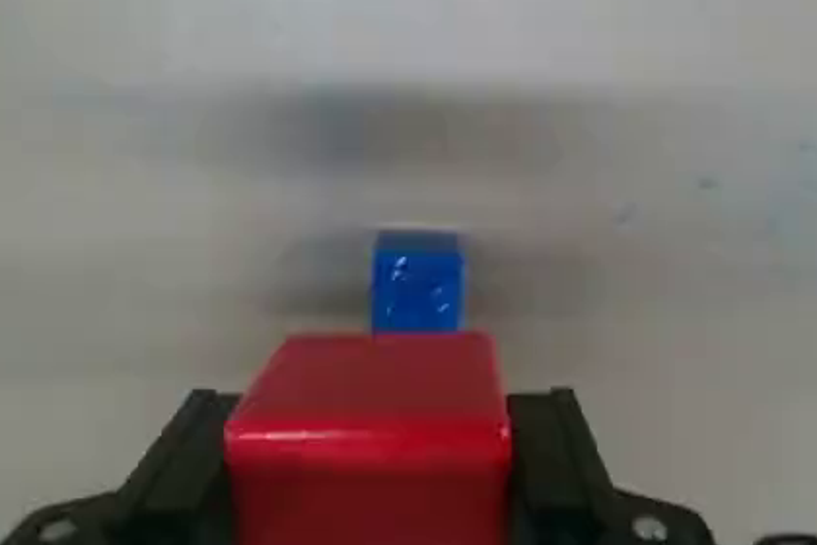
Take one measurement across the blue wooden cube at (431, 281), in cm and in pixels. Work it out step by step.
Physical size ≈ 3.2 cm
Edge pixels: (372, 281), (463, 281)
Size in pixels = 463 - 372 = 91 px
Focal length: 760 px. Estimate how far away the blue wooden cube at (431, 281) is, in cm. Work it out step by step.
Depth = focal length · physical size / size in pixels = 760 · 3.2 / 91 = 26.7 cm
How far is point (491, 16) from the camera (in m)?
0.284
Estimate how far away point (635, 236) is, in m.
0.300
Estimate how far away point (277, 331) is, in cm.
30.2
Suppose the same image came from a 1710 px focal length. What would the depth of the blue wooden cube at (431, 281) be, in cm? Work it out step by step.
Depth = focal length · physical size / size in pixels = 1710 · 3.2 / 91 = 60.1 cm
